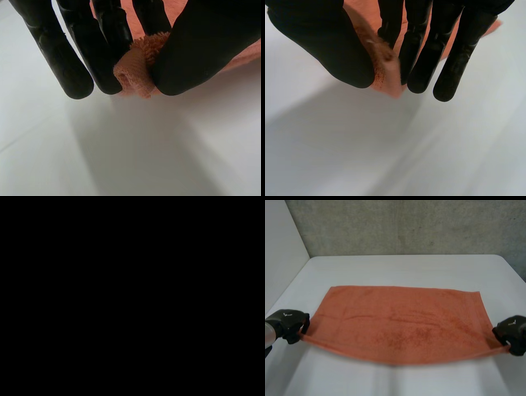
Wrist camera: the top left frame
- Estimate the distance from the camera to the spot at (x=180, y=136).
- 7.1 inches or so.
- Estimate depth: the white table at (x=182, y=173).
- 6.5 inches from the camera.
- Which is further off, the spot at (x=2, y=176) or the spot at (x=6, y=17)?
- It's the spot at (x=6, y=17).
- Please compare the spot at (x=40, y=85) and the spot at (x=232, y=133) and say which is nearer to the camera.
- The spot at (x=232, y=133) is the nearer one.
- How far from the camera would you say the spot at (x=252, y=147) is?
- The camera is 6.2 inches from the spot at (x=252, y=147).
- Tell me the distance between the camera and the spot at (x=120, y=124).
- Roughly 8.4 inches from the viewpoint.
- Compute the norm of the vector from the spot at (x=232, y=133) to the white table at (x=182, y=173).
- Best guess: 1.9 inches.
